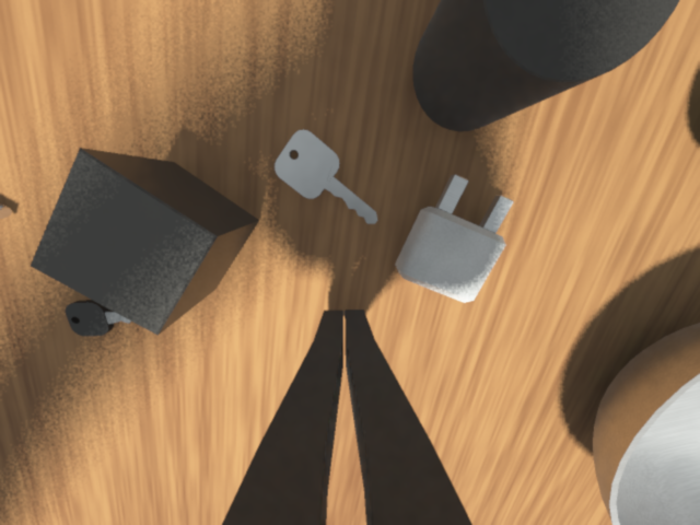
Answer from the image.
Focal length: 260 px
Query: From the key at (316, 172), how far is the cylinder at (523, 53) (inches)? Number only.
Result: 3
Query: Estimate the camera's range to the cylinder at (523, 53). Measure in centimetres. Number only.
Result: 6
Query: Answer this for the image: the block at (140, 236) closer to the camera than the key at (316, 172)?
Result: yes
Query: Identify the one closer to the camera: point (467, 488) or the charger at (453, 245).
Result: charger at (453, 245)
